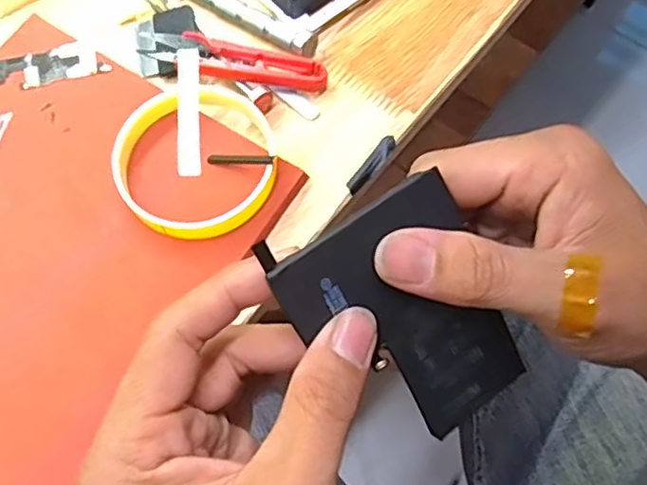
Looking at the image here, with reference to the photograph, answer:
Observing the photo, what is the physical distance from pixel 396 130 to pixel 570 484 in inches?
11.56

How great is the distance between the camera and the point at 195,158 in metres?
0.337

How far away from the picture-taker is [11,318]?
1.026ft

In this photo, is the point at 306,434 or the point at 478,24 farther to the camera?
the point at 478,24

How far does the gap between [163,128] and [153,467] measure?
214 millimetres

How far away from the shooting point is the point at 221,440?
20.7 centimetres

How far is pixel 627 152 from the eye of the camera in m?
1.140

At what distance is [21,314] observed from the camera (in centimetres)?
31.4

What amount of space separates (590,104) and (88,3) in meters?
0.941

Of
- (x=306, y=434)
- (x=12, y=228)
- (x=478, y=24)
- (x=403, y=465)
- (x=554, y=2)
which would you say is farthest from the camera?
(x=554, y=2)

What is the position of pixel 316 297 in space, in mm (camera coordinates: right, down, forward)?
(-2, 17, 197)

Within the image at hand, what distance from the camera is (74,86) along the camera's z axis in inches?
13.97

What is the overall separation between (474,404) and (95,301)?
19.1cm

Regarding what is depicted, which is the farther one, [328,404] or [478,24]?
[478,24]

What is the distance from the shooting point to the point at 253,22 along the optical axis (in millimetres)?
365

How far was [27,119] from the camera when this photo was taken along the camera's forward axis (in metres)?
0.347

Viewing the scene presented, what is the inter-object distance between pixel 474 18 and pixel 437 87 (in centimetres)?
5.3

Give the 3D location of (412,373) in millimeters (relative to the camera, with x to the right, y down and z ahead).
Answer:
(31, 46, 218)

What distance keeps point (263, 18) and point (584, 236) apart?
0.783 ft

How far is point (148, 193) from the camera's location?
0.331 metres

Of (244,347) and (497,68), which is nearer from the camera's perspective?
(244,347)

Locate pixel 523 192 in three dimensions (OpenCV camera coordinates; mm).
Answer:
(66, -16, 207)

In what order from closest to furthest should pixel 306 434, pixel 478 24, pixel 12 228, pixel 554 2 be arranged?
pixel 306 434, pixel 12 228, pixel 478 24, pixel 554 2
